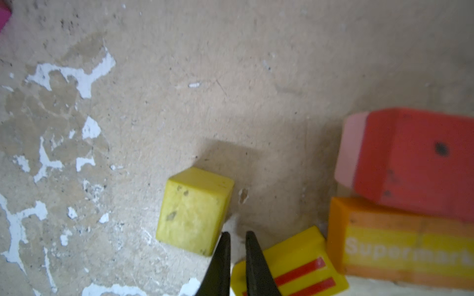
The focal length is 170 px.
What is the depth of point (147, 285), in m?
0.12
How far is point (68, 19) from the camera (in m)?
0.11
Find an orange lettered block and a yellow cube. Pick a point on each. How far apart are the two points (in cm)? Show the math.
Orange lettered block: pixel (389, 244), depth ~ 6.5 cm
Yellow cube: pixel (198, 191), depth ~ 8.0 cm
Offset in the image plane ~ 7.9 cm
Depth offset = 8.0 - 6.5 = 1.5 cm
Total distance = sqrt(offset in the image plane**2 + depth offset**2) = sqrt(7.9**2 + 1.5**2) = 8.0 cm
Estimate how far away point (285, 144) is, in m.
0.10
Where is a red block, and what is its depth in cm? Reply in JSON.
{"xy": [412, 170], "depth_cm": 5.1}
